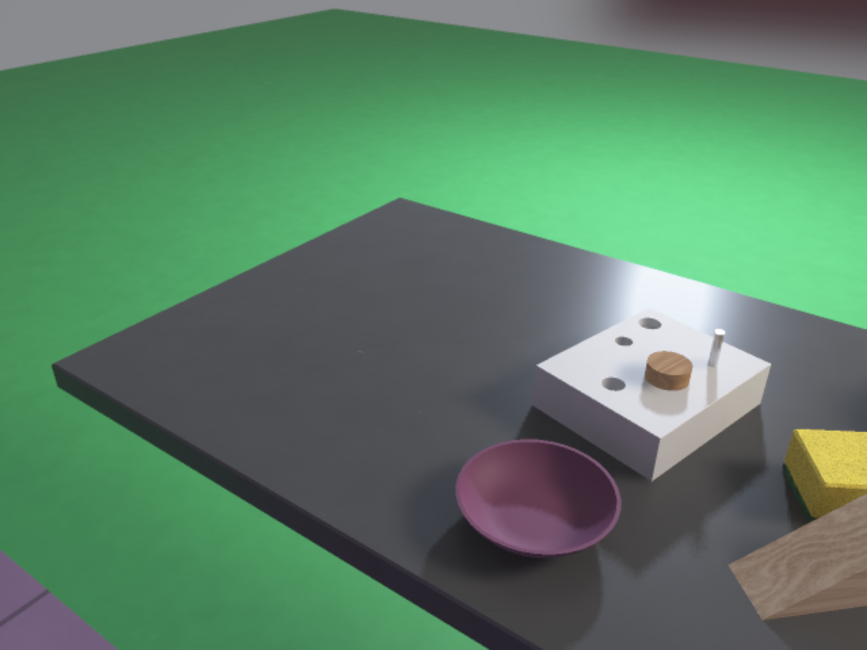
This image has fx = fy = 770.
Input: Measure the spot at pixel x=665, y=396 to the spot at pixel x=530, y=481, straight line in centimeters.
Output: 14 cm
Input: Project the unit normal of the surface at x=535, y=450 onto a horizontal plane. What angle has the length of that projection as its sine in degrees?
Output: 58 deg
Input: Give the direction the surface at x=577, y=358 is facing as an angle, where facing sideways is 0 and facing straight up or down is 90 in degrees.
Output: 90 deg
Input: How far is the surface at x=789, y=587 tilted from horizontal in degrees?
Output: 31 deg
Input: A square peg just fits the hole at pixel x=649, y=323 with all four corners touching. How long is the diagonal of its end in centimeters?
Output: 2 cm
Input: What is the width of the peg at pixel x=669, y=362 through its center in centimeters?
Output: 4 cm
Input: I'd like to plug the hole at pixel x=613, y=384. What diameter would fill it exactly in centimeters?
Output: 2 cm
